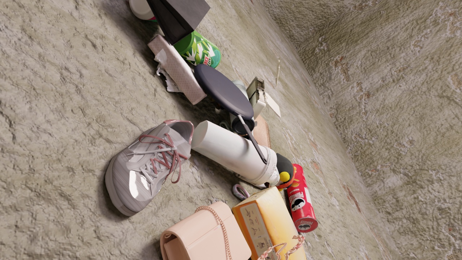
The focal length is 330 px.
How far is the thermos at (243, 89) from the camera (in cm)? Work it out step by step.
Opposite edges: (236, 79), (251, 132)
True size parallel to the image plane ≈ 16.5 cm
Apparent size = √((251 − 236)² + (132 − 79)²) = 55 px
Depth = focal length × true size ÷ apparent size = 330 × 16.5 ÷ 55 = 99.0 cm
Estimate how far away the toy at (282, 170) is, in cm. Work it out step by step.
Opposite edges: (280, 154), (267, 187)
True size parallel to the image plane ≈ 10.5 cm
Apparent size = √((280 − 267)² + (187 − 154)²) = 35 px
Depth = focal length × true size ÷ apparent size = 330 × 10.5 ÷ 35 = 99.0 cm
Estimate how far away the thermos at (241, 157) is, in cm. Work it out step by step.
Opposite edges: (192, 135), (279, 175)
True size parallel to the image plane ≈ 22.1 cm
Apparent size = √((279 − 192)² + (175 − 135)²) = 96 px
Depth = focal length × true size ÷ apparent size = 330 × 22.1 ÷ 96 = 76.0 cm
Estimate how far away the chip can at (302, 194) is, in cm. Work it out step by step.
Opposite edges: (293, 163), (311, 231)
True size parallel to the image plane ≈ 22.2 cm
Apparent size = √((311 − 293)² + (231 − 163)²) = 70 px
Depth = focal length × true size ÷ apparent size = 330 × 22.2 ÷ 70 = 104.7 cm
